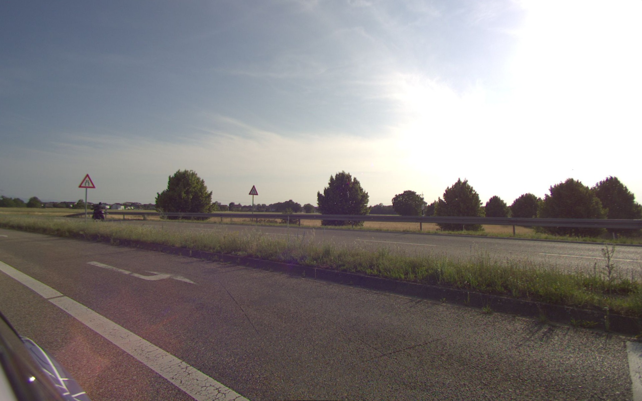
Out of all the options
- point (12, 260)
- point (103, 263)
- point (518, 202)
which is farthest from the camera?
point (518, 202)

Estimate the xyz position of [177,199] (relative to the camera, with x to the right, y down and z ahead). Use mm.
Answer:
(-14336, 47, 34584)

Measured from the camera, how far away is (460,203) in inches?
1235

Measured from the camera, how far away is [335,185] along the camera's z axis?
31.3m

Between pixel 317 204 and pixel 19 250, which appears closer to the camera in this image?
pixel 19 250

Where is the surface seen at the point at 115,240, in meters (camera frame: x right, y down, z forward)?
(-7.98, 1.58, 13.27)

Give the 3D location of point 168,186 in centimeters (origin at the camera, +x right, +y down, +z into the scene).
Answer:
(-1626, -134, 3676)

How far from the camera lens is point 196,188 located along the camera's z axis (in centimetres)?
3654

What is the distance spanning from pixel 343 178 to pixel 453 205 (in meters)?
10.8

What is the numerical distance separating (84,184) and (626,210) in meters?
60.3

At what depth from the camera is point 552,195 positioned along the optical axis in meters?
37.0

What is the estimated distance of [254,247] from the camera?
8.65 m

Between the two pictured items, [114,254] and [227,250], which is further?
[114,254]

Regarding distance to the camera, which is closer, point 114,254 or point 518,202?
point 114,254

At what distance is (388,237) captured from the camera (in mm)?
13957

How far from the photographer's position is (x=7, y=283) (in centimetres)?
654

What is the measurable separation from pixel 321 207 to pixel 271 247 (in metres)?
21.9

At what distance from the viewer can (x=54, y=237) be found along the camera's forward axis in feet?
54.5

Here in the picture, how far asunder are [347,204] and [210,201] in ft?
52.0

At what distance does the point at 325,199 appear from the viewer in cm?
3059

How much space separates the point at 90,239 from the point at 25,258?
4.61 metres

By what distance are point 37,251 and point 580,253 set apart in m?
16.6

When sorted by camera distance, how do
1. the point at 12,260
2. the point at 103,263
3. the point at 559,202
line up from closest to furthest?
the point at 103,263 → the point at 12,260 → the point at 559,202
